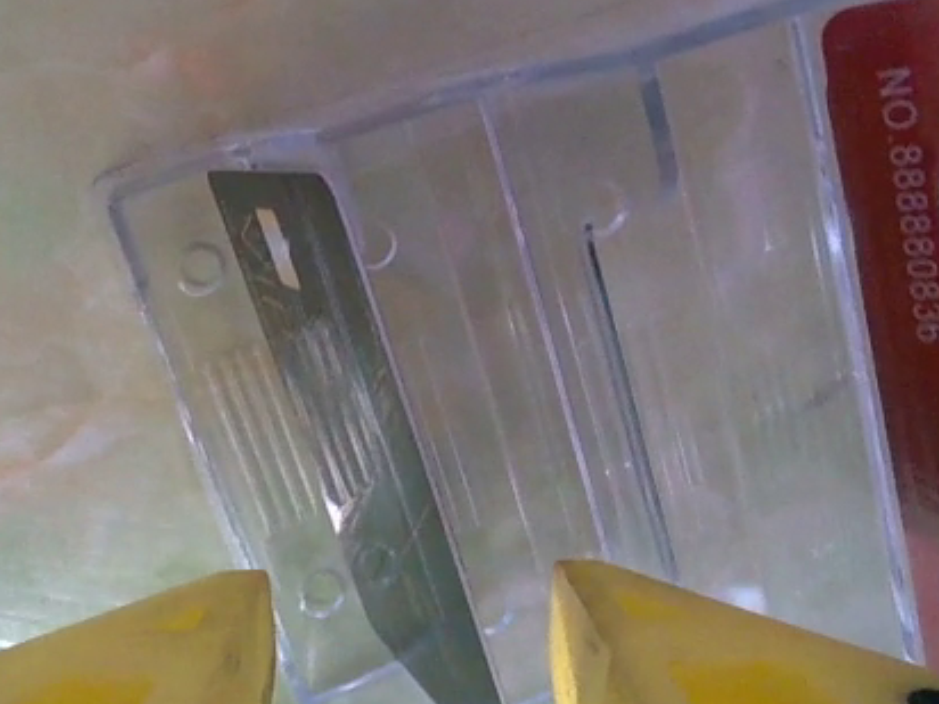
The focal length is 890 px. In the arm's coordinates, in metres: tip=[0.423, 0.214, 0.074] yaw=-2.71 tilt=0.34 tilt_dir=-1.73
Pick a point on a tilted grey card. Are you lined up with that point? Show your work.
Tilted grey card: at (345, 420)
Where the gripper would land: (339, 424)
Error right in the picture ≈ 0.001 m
Error up in the picture ≈ 0.000 m
Picture right, in the arm's axes = (cos(yaw), sin(yaw)) = (cos(-2.71), sin(-2.71)) = (-0.908, -0.418)
Picture up, in the arm's axes = (-sin(yaw), cos(yaw)) = (0.418, -0.908)
Move = error right · picture right + error up · picture up = 0.001 · (-0.908, -0.418) + 0.000 · (0.418, -0.908) = (-0.001, 0.000) m
Target = tip + move = (0.423, 0.214) + (-0.001, 0.000) = (0.422, 0.214) m
Distance to move = √((-0.001)² + 0.000²) = 0.001 m
Lined up (within 0.02 m)? 0.001 < 0.02, so yes
